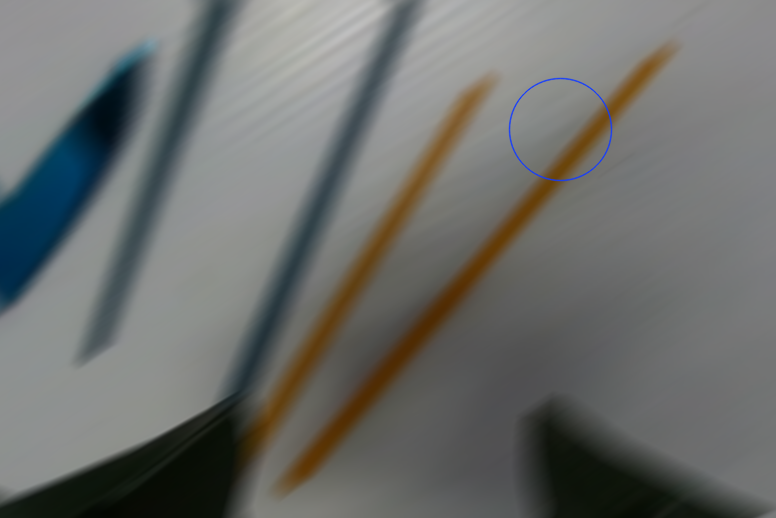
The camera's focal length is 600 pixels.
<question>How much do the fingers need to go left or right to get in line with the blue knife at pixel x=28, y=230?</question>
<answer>Left: 11.9 cm.</answer>
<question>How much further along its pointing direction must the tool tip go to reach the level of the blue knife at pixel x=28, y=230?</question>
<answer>Around 6.9 cm.</answer>
